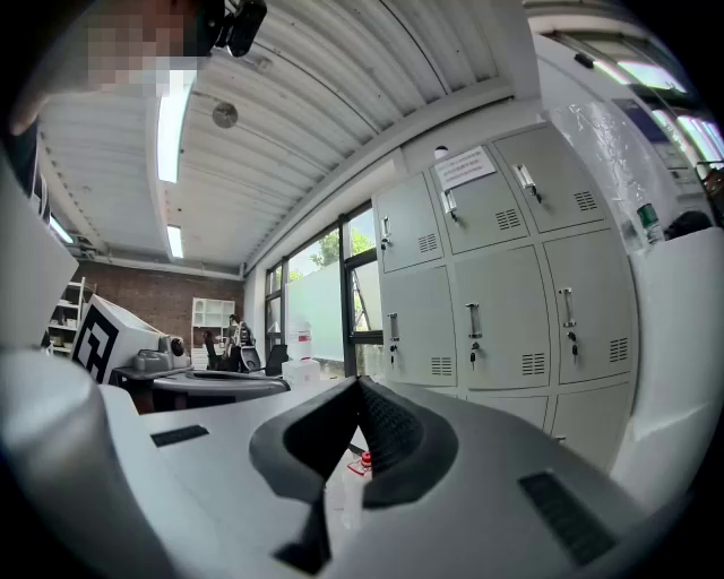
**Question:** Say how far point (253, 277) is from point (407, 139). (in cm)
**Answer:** About 378.1 cm, straight-line.

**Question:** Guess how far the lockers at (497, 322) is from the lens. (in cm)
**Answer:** 42.9 cm from the camera.

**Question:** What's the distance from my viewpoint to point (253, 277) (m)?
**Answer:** Depth: 3.487 m.

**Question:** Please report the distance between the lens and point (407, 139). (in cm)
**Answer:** It's 118.1 cm away.

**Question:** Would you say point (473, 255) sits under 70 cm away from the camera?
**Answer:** Yep.

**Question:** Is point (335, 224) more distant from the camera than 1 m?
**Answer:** Yep.

